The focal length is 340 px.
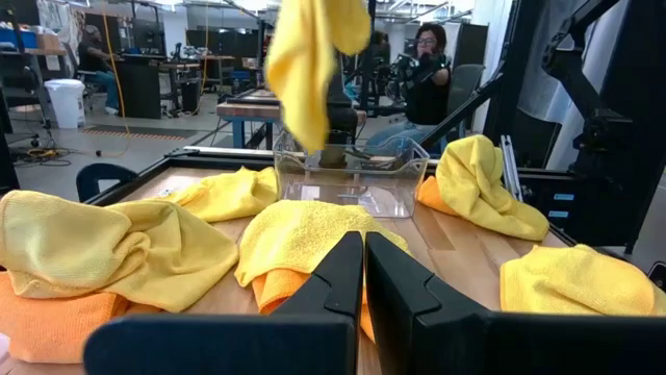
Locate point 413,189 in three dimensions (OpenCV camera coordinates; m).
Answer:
(0.130, -0.003, 0.562)

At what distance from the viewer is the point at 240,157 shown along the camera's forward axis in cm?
80.5

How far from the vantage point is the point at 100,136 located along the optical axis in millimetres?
3661

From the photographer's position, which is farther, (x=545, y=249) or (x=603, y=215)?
(x=603, y=215)

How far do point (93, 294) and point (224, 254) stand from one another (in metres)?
0.147

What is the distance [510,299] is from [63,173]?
11.849ft

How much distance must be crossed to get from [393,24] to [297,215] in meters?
3.860

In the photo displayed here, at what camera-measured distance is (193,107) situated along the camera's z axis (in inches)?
176.94

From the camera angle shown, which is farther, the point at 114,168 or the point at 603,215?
the point at 603,215

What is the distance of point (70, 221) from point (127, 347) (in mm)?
338

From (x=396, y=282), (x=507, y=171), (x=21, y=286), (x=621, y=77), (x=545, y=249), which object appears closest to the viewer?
(x=396, y=282)

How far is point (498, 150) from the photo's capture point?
0.576 metres

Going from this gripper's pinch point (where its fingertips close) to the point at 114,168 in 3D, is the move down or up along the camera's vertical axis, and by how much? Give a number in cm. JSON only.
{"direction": "up", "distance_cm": 5.9}

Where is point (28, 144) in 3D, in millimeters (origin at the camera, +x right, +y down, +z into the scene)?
(-3043, -459, 3306)

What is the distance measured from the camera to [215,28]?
13.698ft

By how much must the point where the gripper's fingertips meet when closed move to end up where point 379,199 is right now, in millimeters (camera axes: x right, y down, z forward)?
(63, -4, 451)

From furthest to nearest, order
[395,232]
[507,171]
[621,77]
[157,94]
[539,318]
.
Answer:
1. [157,94]
2. [621,77]
3. [507,171]
4. [395,232]
5. [539,318]

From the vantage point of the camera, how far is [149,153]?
10.543ft

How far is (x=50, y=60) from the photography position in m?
3.516

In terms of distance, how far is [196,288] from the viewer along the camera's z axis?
35.5 cm

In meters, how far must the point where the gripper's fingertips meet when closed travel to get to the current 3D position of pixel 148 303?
0.280

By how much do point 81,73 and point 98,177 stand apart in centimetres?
430.4

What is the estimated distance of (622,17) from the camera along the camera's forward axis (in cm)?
80.9

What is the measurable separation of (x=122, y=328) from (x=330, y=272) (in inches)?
1.80

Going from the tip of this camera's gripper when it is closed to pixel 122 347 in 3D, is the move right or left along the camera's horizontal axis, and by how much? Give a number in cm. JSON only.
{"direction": "left", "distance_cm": 3.2}

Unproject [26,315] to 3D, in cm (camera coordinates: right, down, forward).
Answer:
(-24.4, 9.8, 26.3)

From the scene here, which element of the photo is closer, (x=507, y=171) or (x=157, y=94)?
(x=507, y=171)
